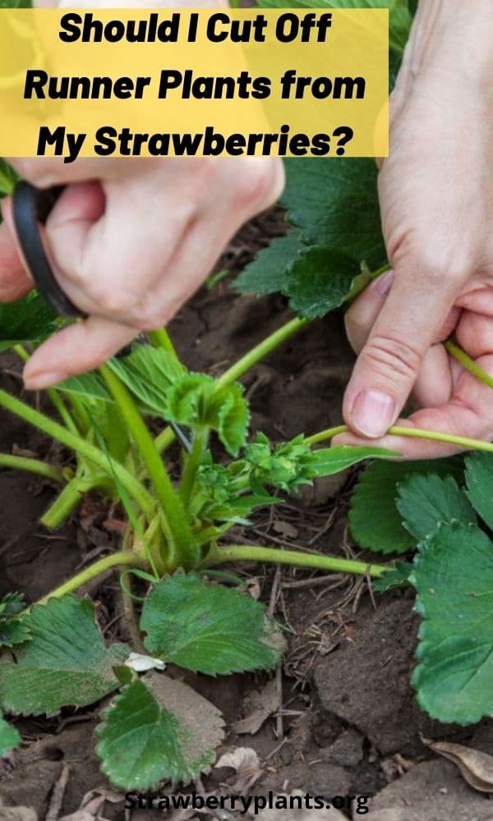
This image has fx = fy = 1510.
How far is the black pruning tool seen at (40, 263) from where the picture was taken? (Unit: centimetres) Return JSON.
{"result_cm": 44.4}
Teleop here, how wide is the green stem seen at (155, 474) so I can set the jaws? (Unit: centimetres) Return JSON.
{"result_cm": 0.6}
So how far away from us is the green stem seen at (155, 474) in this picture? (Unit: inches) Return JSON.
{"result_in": 21.0}
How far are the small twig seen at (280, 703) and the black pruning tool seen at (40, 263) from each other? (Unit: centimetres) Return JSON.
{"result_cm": 19.0}
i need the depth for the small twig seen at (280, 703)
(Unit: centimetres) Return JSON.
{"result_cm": 54.0}
